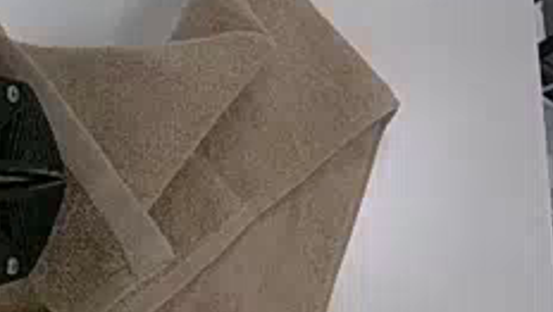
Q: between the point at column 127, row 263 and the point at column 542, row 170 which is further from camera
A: the point at column 542, row 170
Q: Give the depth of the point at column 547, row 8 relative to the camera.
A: 2.799 meters
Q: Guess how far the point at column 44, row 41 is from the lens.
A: 0.286 meters
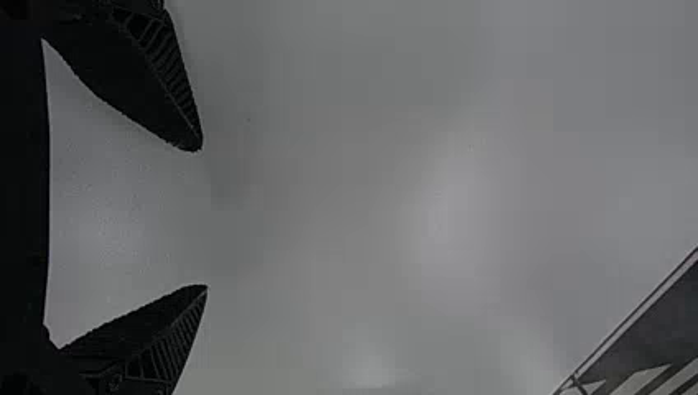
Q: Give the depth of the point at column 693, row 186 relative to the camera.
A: 0.256 meters
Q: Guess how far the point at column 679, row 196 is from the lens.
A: 0.259 meters
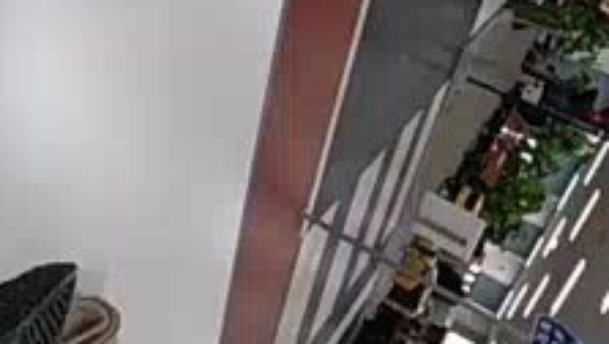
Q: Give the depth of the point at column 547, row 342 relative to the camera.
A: 3.390 meters
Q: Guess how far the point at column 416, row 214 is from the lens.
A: 8.568 meters
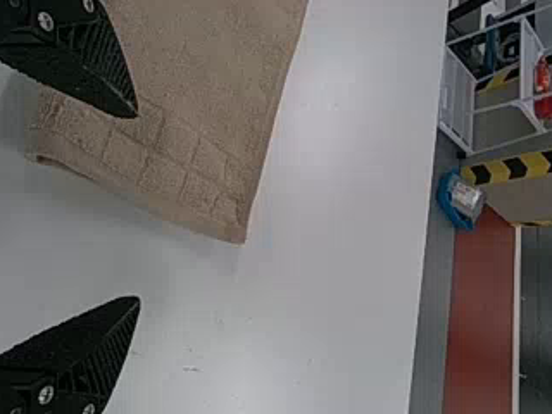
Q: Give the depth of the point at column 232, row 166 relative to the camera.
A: 0.299 meters
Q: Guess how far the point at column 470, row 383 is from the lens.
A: 2.048 meters
